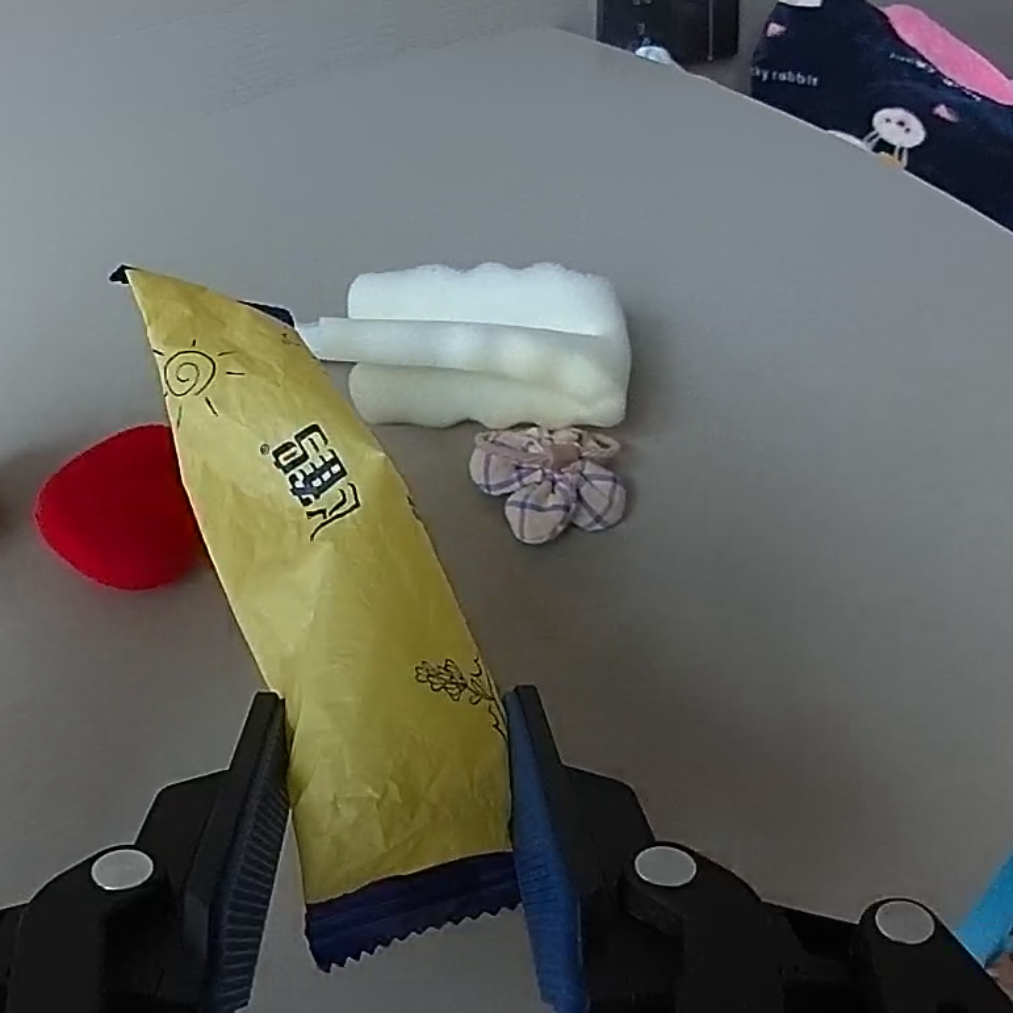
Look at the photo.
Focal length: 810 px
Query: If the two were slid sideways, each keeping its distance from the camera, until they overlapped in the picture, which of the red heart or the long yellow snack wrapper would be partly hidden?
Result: the red heart
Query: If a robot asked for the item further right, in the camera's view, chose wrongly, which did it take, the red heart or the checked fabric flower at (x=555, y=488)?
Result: the red heart
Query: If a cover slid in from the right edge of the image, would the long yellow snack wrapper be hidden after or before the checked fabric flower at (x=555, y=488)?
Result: after
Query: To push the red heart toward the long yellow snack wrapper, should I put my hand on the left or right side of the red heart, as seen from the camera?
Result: left
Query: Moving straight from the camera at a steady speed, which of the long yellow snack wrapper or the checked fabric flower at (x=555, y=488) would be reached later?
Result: the checked fabric flower
